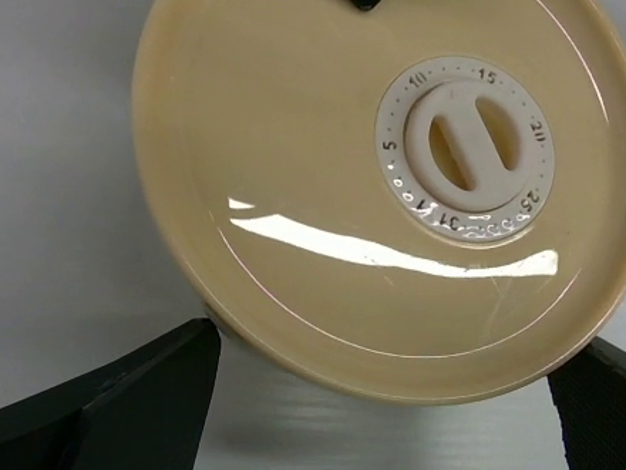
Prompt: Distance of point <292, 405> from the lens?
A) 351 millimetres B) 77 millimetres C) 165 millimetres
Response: C

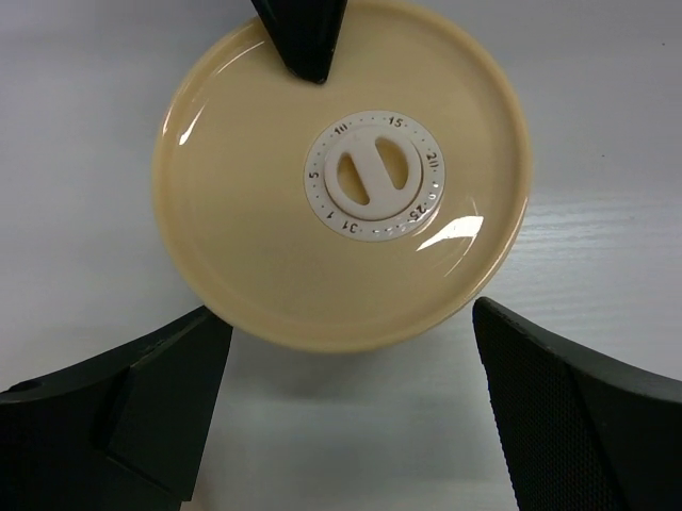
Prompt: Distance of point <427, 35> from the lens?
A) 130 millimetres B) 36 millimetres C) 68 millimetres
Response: A

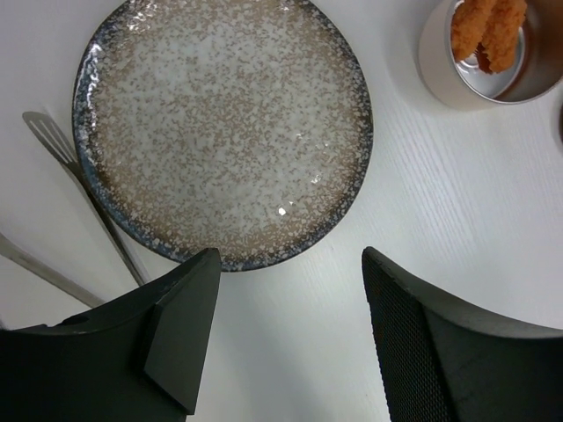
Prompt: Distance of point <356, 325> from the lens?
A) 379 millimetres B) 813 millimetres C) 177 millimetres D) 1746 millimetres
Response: A

